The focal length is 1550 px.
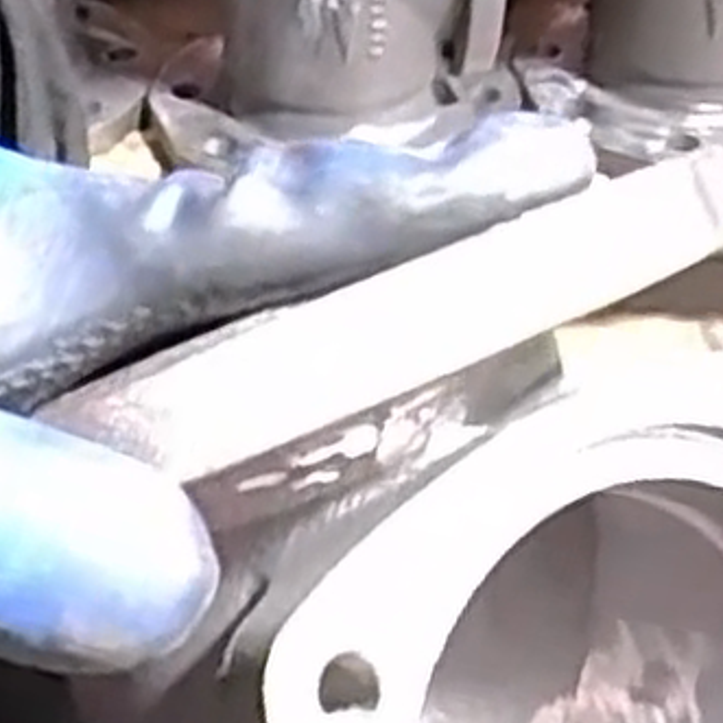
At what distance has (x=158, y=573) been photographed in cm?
20.3

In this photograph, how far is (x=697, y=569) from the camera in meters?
0.32

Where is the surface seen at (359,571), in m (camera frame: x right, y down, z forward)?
(0.000, 0.032, 0.236)

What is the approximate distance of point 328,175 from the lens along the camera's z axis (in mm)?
239

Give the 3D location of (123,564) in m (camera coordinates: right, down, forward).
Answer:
(-0.031, 0.026, 0.202)

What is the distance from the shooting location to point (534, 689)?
0.35 metres

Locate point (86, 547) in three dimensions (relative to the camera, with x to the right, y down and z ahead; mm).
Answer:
(-35, 24, 202)

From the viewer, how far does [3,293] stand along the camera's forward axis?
234mm

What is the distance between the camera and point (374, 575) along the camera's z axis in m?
0.24

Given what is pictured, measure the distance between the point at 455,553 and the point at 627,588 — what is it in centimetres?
8.6

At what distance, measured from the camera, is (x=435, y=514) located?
0.808 feet

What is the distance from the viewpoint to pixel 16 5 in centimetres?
36.6

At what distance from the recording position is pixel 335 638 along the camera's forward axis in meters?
0.23

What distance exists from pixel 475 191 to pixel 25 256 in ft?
0.23
